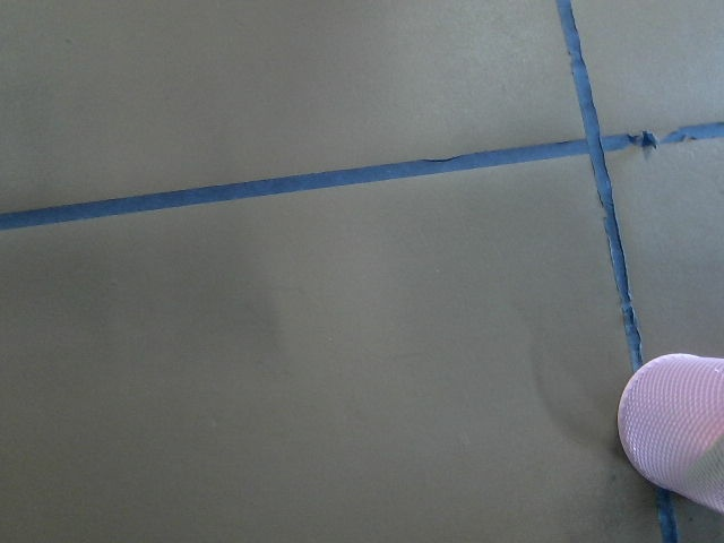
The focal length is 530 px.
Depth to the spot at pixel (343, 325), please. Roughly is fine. Around 32 centimeters
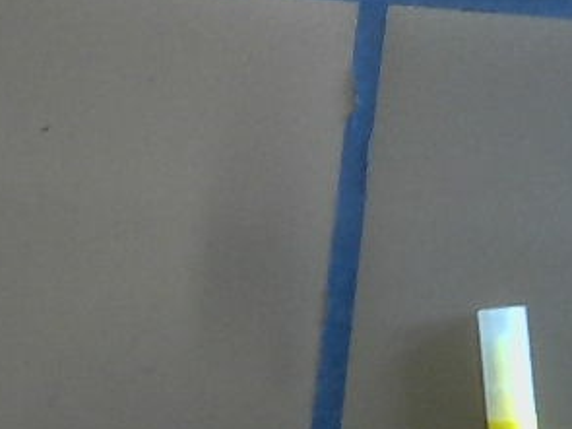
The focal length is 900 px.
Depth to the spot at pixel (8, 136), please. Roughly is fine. Around 32 centimeters
